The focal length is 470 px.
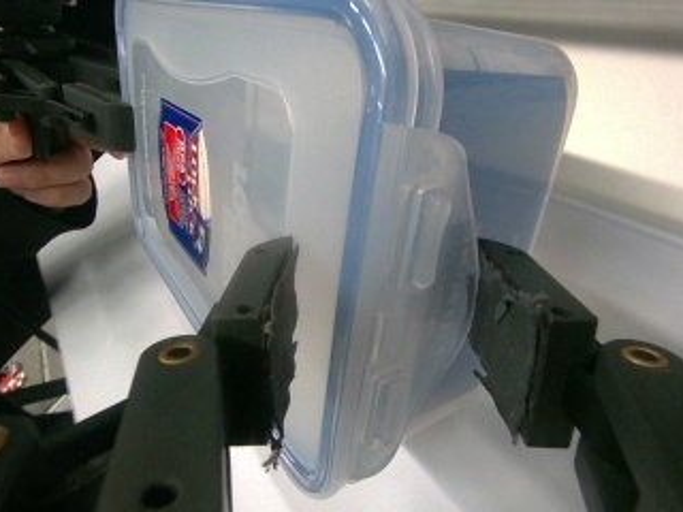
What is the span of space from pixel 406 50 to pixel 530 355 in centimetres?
5.3

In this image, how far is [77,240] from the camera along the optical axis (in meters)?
0.438

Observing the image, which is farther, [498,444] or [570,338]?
[498,444]

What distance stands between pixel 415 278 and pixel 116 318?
0.306 metres

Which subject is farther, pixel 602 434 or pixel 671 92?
pixel 671 92

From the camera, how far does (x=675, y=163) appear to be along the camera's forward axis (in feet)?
0.601

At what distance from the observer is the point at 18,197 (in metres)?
0.313

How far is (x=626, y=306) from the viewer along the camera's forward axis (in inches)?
6.92

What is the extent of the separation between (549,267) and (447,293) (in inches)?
4.87

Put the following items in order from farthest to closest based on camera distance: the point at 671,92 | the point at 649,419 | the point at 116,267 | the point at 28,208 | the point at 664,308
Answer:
the point at 116,267 → the point at 28,208 → the point at 671,92 → the point at 664,308 → the point at 649,419

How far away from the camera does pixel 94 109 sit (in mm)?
216

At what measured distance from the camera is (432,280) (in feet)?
0.295

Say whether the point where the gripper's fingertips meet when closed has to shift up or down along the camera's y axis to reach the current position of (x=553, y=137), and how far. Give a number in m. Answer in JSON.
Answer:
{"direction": "up", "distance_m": 0.039}

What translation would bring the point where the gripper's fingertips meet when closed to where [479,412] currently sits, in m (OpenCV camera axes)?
(0.046, 0.054, 0.067)

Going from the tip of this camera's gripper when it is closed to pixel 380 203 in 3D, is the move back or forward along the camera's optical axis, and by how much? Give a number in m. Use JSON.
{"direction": "back", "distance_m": 0.031}

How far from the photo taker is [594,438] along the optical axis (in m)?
0.069

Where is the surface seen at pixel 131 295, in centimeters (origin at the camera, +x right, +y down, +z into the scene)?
(-15.6, 2.9, 34.2)

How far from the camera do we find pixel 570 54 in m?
0.241

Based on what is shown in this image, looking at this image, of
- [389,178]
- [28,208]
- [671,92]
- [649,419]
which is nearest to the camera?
[649,419]

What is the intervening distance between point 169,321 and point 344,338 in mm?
244

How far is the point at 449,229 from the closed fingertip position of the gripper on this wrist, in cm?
2.9

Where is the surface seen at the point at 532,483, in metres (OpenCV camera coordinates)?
(0.066, 0.078, 0.159)

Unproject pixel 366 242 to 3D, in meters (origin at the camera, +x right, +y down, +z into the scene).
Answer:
(0.004, -0.002, 0.084)

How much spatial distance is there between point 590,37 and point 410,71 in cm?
22.1

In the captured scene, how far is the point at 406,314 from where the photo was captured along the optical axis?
0.302 ft

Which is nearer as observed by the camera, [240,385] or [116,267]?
[240,385]
